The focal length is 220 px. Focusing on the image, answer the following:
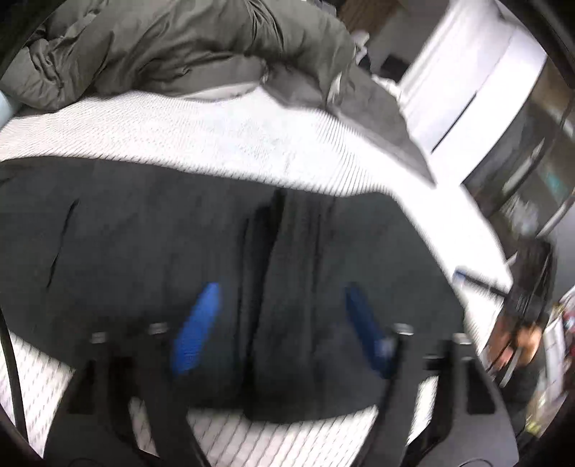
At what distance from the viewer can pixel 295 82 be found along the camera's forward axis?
2.014 ft

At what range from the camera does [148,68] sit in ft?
1.17

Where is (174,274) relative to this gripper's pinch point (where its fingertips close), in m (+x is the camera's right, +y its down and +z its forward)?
(-0.097, 0.008, 0.054)

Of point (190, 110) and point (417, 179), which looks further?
point (417, 179)

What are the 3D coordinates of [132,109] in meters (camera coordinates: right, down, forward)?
(-0.324, -0.260, 0.351)

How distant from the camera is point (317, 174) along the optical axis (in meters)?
0.41

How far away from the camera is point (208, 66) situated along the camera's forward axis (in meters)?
0.44

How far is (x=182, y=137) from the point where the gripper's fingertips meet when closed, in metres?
0.34

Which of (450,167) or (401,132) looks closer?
(401,132)

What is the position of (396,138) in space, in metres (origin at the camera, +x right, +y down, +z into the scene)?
(0.436, -0.341, 0.709)

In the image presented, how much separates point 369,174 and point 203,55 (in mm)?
521

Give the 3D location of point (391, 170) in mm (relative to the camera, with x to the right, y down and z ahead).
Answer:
(324, -170, 577)

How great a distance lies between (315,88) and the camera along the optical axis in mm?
637

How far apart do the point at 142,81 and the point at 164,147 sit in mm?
280

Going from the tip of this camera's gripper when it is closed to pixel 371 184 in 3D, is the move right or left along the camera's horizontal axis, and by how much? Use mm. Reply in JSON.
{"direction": "right", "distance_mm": 210}

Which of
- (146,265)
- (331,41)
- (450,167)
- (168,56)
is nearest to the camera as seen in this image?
(146,265)

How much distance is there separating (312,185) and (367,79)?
866 millimetres

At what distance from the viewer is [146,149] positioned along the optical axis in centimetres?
29.2

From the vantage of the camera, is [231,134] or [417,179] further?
[417,179]

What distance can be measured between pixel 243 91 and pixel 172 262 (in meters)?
0.54

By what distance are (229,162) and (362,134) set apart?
1.744ft

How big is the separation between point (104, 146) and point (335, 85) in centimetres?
75.1

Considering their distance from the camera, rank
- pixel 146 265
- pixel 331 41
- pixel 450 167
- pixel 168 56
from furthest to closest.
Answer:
1. pixel 450 167
2. pixel 331 41
3. pixel 168 56
4. pixel 146 265

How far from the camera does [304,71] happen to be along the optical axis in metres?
0.63

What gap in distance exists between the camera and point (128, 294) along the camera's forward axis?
15.5 cm

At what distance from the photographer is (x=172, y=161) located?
29.6cm
